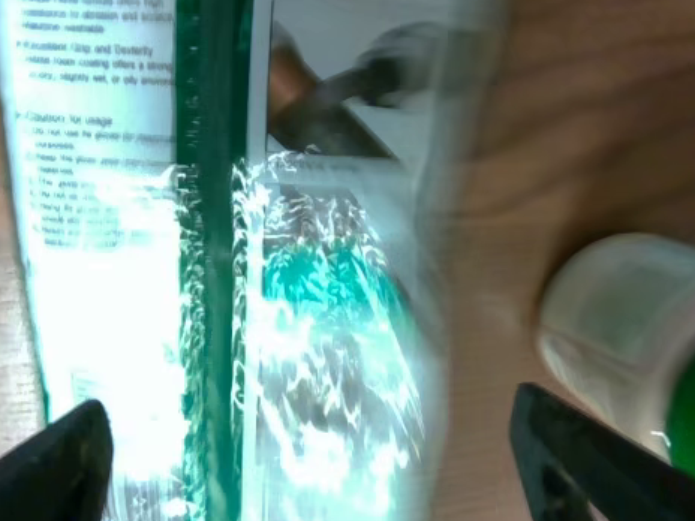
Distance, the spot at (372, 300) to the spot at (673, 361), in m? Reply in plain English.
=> Roughly 0.089 meters.
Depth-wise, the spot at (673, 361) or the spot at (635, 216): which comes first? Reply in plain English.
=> Pretty sure it's the spot at (673, 361).
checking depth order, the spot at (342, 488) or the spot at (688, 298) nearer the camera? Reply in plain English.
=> The spot at (688, 298), by the look of it.
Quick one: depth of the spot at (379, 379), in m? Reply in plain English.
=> Close to 0.190 meters.
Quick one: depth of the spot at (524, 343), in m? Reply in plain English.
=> Depth: 0.205 meters.
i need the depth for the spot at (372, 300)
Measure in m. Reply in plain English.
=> Close to 0.176 meters.
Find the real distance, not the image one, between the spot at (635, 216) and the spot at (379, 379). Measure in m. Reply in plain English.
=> 0.117 meters or so.
